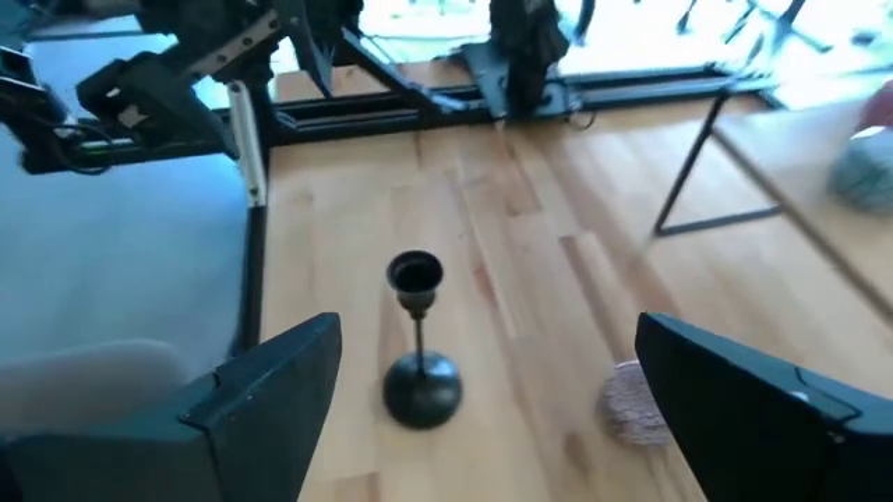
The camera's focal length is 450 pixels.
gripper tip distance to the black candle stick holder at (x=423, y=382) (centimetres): 28.2
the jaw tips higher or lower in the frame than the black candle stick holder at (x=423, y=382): higher
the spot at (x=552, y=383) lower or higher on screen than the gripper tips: lower
